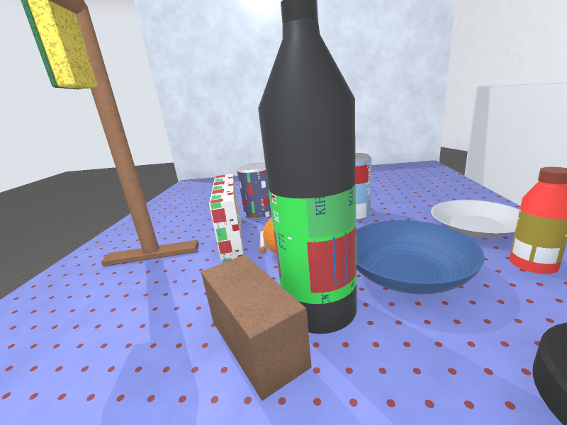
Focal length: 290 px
Query: Which is further into the scene, the can @ (254, 190) or the bottle @ (542, 224)?
Result: the can
Query: Which is closer to the camera if you compare pixel (315, 285) and the sponge @ (60, 44)?
Result: pixel (315, 285)
Query: Estimate depth: pixel (257, 355). A rough figure will do. Don't use digits.
Result: twenty-three centimetres
Query: Give me the depth of pixel (2, 260). A rough figure will do. Don't use digits.
Result: two hundred three centimetres
Query: camera distance: pixel (311, 111) less than pixel (247, 126)?
Result: yep
Query: What is the true 3D distance from the sponge @ (60, 44) to the bottle @ (542, 224)? A rough figure will do. Don't use digits.
Result: sixty centimetres
Query: Find the distance between pixel (295, 148) and the camera. A rough figure will do. Don't use digits.
Result: twenty-four centimetres
Query: From this vantage point, how far off is pixel (250, 335)? A rough figure will do. Don't use digits.
Result: twenty-two centimetres
